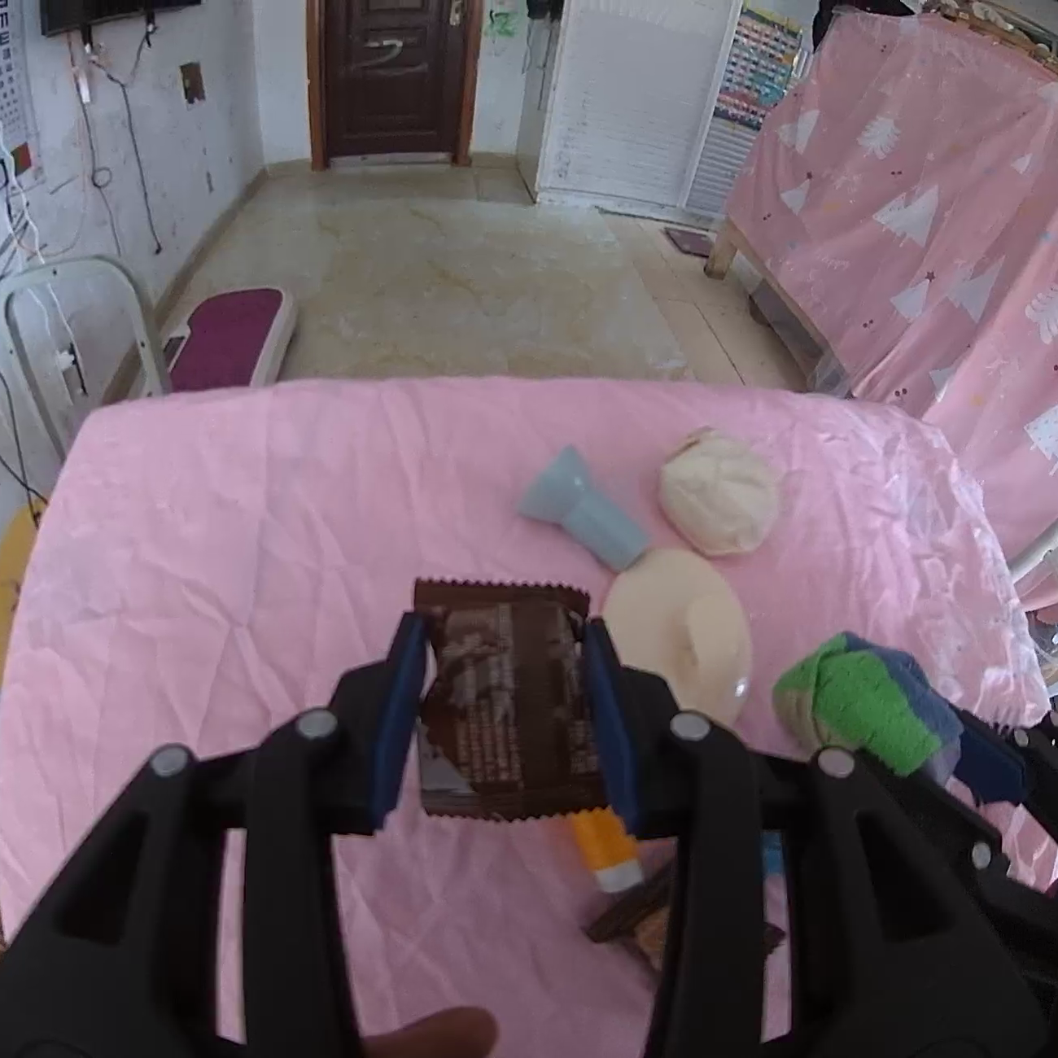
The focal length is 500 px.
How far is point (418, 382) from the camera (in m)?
0.229
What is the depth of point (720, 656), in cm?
14.5
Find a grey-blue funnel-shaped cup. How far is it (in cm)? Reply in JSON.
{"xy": [580, 509], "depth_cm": 18.2}
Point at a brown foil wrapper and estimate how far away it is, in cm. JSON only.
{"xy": [507, 699], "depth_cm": 10.3}
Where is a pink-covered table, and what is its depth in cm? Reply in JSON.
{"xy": [211, 553], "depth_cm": 17.2}
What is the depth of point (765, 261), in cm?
147.0
